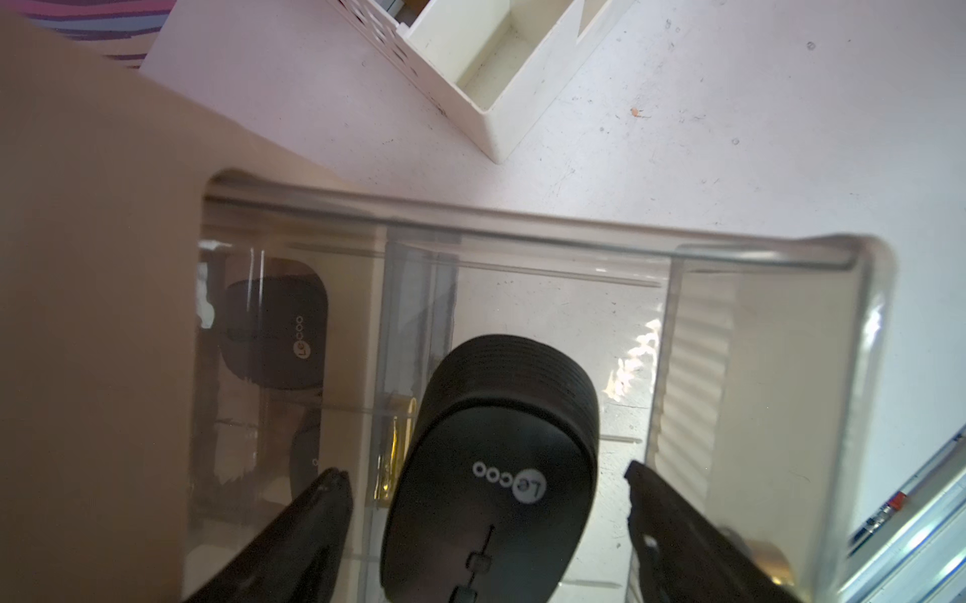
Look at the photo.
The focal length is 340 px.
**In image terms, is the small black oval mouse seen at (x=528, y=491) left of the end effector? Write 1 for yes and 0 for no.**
0

